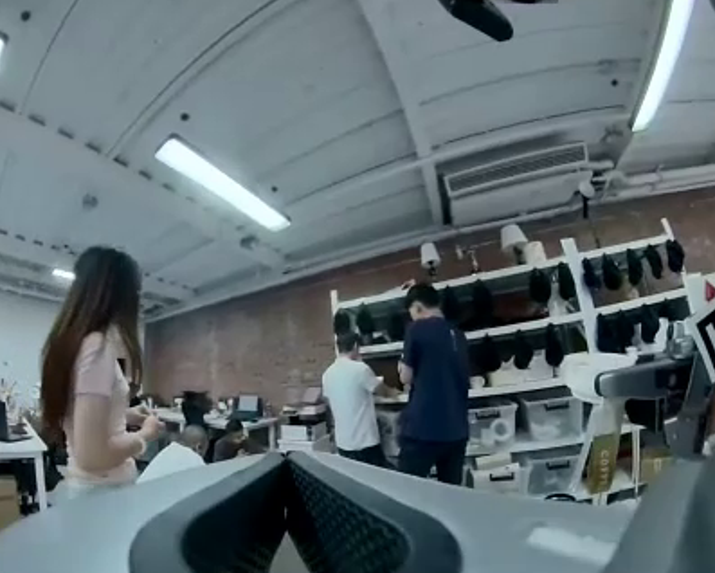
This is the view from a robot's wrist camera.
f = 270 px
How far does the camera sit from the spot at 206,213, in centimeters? About 245.0 cm
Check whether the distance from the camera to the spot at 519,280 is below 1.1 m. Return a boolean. False
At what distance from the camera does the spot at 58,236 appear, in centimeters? About 199.5 cm
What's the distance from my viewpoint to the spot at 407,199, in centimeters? About 290.4 cm
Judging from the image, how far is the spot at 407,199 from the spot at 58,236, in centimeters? About 405.7 cm
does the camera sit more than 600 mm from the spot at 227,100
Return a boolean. True
